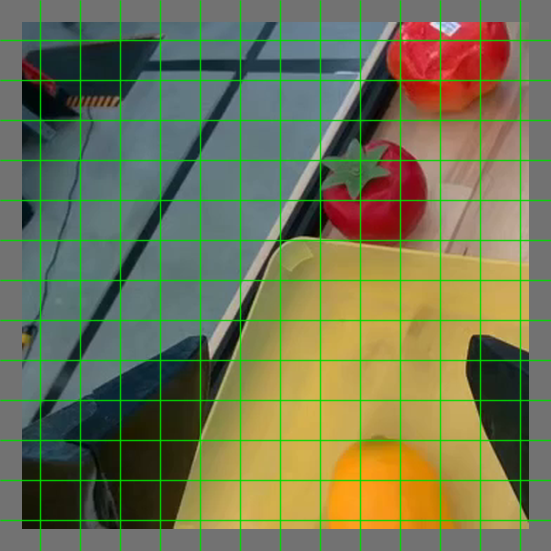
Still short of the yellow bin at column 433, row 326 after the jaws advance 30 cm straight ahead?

nope

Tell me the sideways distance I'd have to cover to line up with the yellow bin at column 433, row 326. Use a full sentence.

The horizontal offset in the image from the tool tip to the yellow bin at column 433, row 326 is 7.3 cm to the right.

